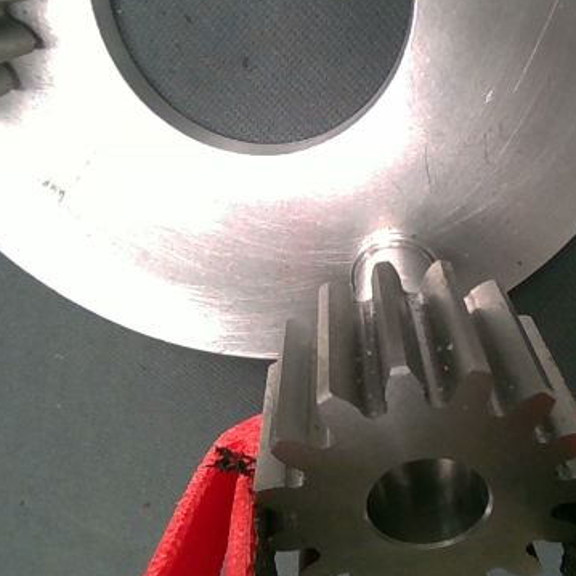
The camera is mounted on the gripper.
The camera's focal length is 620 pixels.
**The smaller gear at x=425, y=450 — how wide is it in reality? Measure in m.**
0.047

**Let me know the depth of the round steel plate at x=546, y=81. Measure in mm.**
102

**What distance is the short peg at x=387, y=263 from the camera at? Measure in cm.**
9.3

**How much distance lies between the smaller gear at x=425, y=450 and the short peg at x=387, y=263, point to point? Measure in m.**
0.031

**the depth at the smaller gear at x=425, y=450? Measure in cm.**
7.2

